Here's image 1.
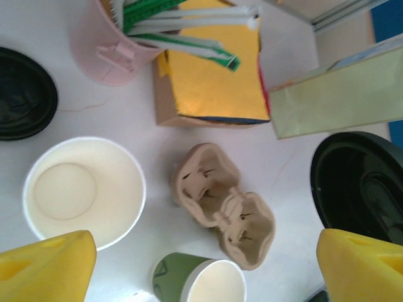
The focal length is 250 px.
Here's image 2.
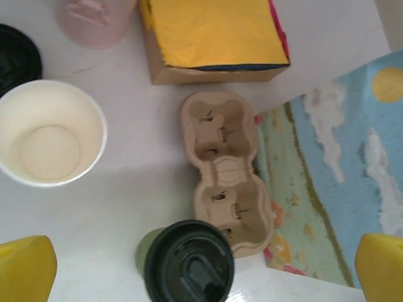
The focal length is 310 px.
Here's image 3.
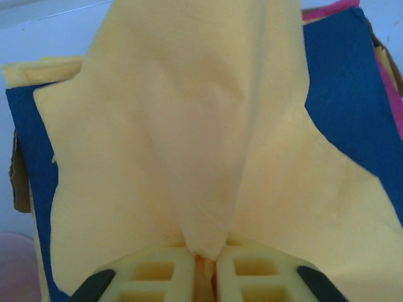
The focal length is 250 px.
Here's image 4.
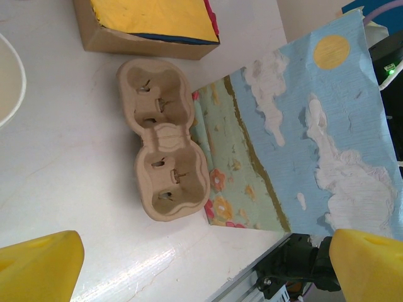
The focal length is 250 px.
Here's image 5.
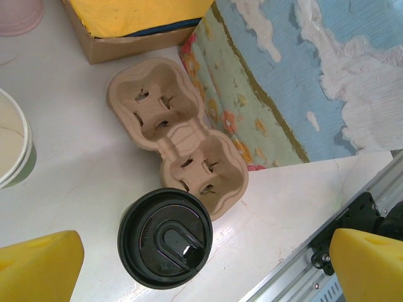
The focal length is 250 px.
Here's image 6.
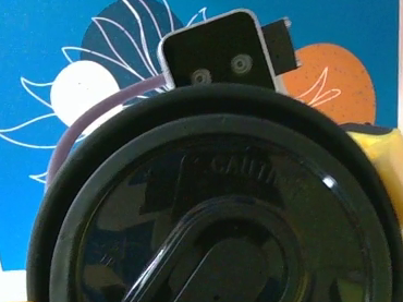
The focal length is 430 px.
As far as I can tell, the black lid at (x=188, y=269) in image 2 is 28.2 cm from the camera.
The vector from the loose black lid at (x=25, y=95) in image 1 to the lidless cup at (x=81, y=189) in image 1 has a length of 11.5 cm.
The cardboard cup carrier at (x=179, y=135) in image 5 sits 30.7 cm from the camera.
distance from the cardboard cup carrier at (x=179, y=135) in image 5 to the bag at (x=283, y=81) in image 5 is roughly 13.5 cm
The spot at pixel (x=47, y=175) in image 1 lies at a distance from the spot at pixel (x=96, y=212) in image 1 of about 6.5 cm.
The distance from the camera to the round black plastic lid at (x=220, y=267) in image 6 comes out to 8.1 cm.
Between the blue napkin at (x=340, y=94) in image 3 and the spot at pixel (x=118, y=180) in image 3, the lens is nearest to the spot at pixel (x=118, y=180) in image 3.
